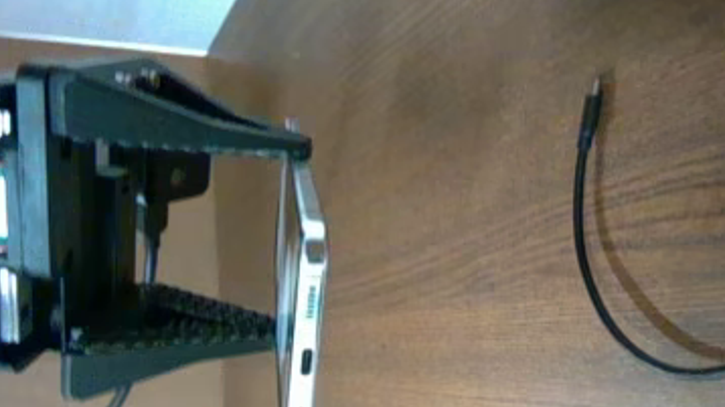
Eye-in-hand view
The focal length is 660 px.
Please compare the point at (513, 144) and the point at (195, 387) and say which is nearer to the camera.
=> Should be the point at (513, 144).
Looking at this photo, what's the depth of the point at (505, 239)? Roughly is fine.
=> I'd estimate 36 cm.
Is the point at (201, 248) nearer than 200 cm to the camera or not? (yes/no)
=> Yes.
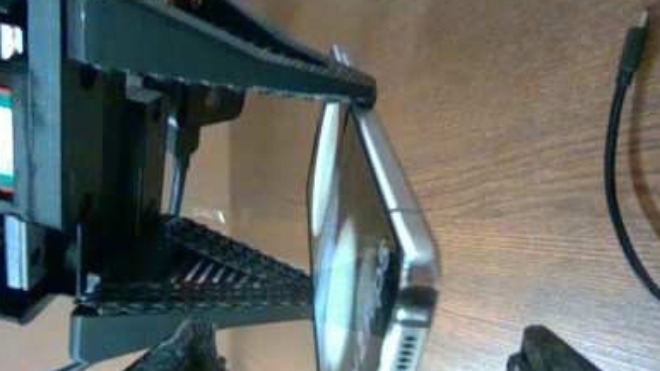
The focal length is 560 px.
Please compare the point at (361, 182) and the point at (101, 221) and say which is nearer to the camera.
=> Should be the point at (361, 182).
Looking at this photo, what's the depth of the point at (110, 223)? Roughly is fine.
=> I'd estimate 20 cm.
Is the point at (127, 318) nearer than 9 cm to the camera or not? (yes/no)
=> No.
